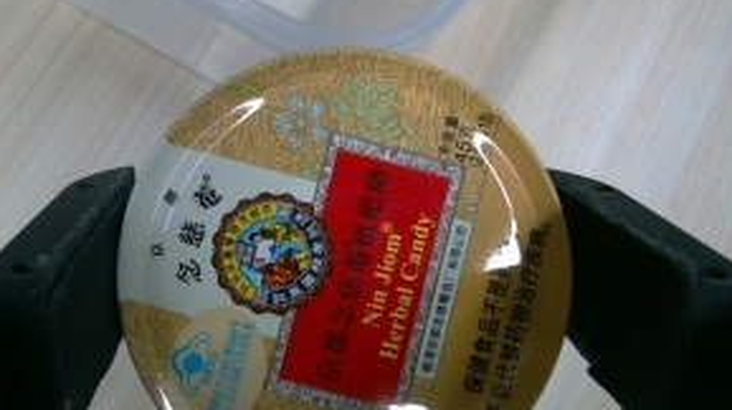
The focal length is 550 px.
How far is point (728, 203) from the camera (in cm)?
22.3
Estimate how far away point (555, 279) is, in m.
0.081
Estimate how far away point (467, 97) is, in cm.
8.2
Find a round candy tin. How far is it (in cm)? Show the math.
Pixel: (343, 256)
Opposite edges: (120, 260), (568, 260)
Size in pixels = 568 − 120 = 448 px
True size ≈ 6.7 cm
Distance = focal length × true size / size in pixels = 550 × 6.7 / 448 = 8.2 cm
